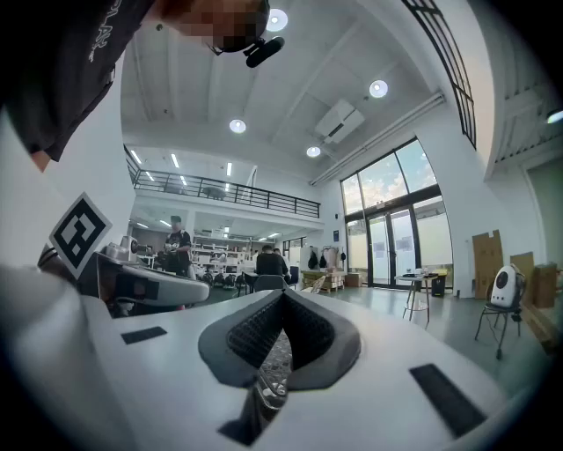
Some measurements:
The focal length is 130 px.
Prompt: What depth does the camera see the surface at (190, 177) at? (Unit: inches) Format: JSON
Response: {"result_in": 154.1}

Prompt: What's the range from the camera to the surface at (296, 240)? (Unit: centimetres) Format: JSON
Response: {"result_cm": 743.5}

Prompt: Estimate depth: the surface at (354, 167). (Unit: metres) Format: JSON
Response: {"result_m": 4.666}

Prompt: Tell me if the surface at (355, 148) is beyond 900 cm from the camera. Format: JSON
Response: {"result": false}

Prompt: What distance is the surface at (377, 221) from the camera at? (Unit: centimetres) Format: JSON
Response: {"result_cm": 379.0}

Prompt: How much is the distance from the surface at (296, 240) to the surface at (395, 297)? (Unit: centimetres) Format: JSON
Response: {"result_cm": 549.8}

